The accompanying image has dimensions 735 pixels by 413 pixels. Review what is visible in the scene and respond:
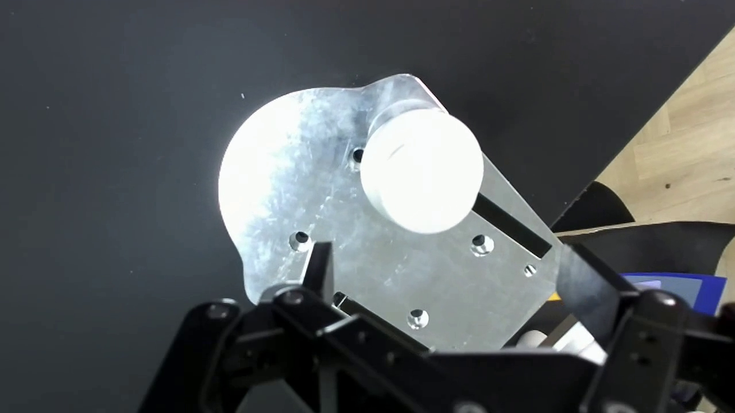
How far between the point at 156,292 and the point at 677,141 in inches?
46.60

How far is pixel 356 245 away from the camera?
0.930 feet

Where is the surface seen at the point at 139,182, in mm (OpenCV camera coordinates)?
(-161, -19, 295)

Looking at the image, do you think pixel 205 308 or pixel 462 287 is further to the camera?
pixel 462 287

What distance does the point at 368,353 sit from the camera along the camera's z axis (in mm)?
86

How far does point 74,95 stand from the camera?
27.8cm

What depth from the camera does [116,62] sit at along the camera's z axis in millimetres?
271

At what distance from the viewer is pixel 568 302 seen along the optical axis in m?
0.15

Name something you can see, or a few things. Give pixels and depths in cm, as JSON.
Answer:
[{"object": "metal plate", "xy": [275, 172], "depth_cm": 26.9}, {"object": "table", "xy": [104, 189], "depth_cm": 29.8}, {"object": "bottle", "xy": [422, 172], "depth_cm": 16.7}]

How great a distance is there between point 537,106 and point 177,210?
0.840 feet

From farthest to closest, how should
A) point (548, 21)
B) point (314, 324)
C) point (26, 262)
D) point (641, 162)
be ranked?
point (641, 162) > point (26, 262) > point (548, 21) > point (314, 324)

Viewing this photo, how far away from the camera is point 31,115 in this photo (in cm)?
28.3

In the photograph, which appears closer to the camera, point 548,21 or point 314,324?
point 314,324

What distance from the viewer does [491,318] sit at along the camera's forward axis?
29.8cm

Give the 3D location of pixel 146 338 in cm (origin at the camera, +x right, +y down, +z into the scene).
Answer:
(-17.8, 10.4, 33.6)

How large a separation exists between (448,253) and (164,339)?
0.771ft

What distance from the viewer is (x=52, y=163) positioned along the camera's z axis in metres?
0.29

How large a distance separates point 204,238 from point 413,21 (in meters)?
0.21
